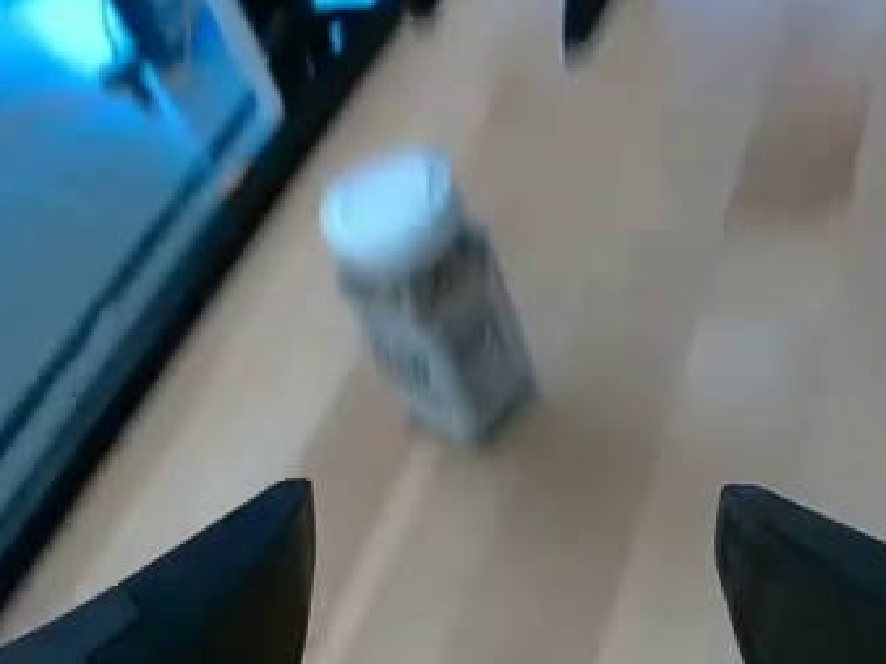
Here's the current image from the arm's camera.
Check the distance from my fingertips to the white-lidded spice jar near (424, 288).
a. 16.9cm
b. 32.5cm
a
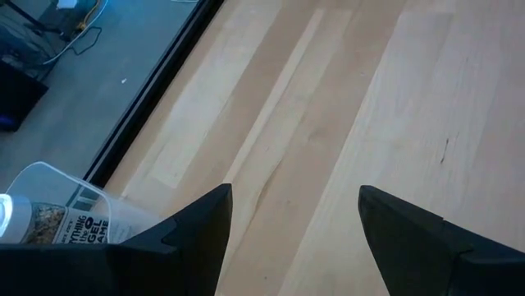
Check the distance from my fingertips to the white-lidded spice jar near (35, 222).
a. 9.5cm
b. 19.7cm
b
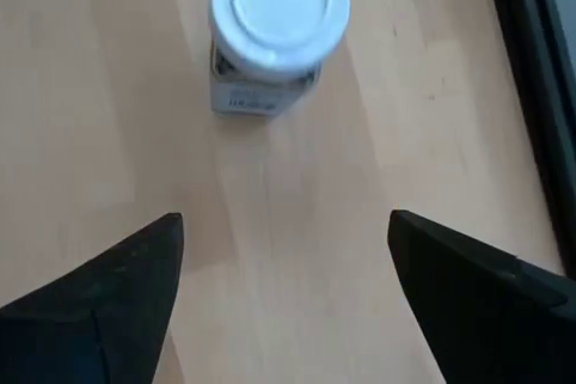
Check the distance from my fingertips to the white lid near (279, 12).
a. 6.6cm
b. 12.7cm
a
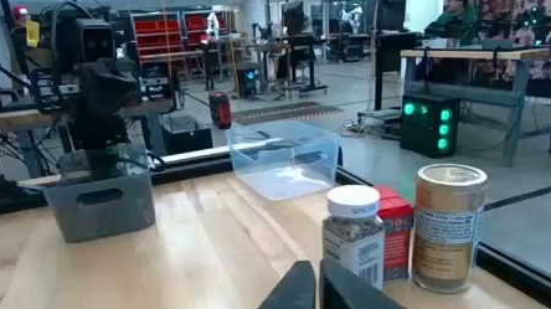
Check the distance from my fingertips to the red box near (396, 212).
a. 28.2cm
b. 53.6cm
a
